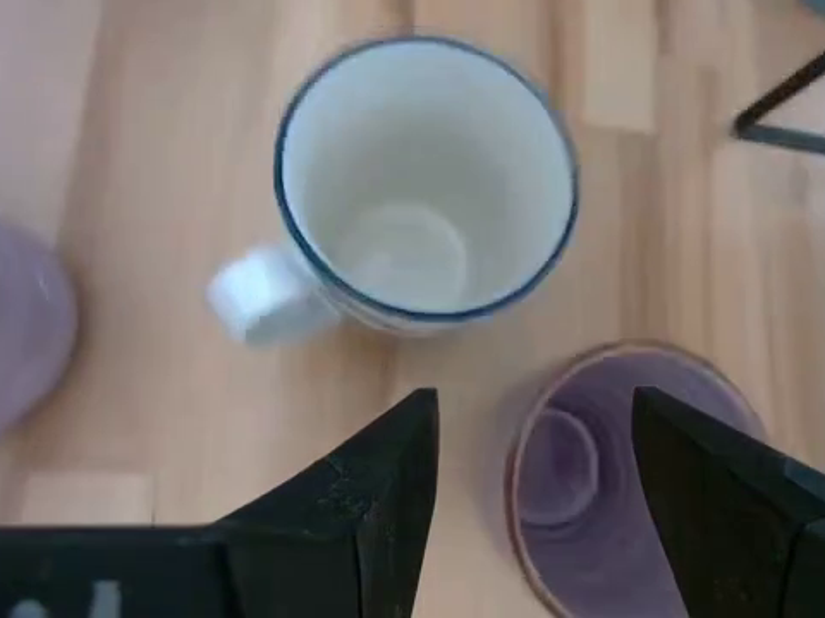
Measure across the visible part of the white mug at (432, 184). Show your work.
Real size ≈ 8.6 cm
Endpoints: (278, 194), (576, 175)
Size in the image = sqrt((576 - 278)^2 + (194 - 175)^2) = 299 px
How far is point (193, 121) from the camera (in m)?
0.246
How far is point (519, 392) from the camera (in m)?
0.259
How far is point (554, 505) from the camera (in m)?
0.246
